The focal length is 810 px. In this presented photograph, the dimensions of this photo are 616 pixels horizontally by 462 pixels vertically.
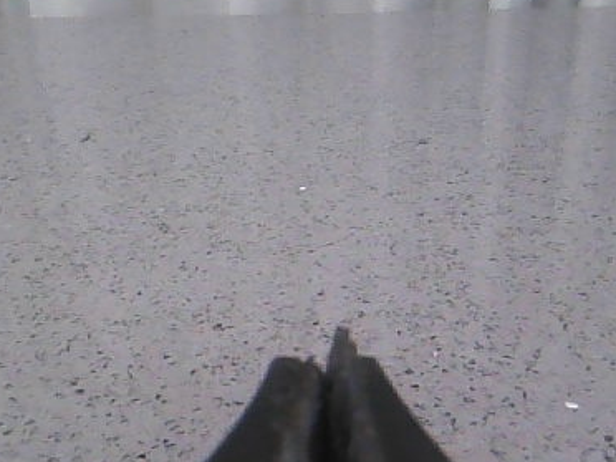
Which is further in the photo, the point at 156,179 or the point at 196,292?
the point at 156,179

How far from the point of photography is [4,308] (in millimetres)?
290

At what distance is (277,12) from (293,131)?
0.338 meters

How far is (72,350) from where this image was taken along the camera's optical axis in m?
0.266

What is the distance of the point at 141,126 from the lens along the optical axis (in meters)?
0.459

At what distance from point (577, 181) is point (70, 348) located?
240 millimetres

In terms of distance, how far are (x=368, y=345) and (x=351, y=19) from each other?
493 mm

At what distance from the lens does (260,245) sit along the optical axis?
32.7 centimetres

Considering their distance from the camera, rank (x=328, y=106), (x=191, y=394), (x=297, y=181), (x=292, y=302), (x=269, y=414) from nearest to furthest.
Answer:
(x=269, y=414)
(x=191, y=394)
(x=292, y=302)
(x=297, y=181)
(x=328, y=106)

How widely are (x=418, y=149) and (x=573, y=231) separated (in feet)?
0.360

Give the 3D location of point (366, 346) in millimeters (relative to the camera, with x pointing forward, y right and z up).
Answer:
(272, 20, -39)

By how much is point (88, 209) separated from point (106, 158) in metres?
0.064

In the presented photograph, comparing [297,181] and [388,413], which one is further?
[297,181]

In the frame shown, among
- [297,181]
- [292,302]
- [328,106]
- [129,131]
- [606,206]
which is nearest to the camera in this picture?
[292,302]

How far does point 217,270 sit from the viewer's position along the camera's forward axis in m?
0.310

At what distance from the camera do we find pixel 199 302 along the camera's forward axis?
29.0 centimetres

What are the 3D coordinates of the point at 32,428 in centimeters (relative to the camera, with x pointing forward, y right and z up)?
(23.3, -7.8, -5.6)

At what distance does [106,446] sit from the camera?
22.5 centimetres

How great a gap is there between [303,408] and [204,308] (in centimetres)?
18.7

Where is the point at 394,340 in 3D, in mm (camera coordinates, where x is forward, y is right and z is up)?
(267, 29, -36)

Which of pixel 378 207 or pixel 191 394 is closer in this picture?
pixel 191 394

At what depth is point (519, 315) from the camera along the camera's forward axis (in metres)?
0.278

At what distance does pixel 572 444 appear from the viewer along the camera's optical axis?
22.1 cm
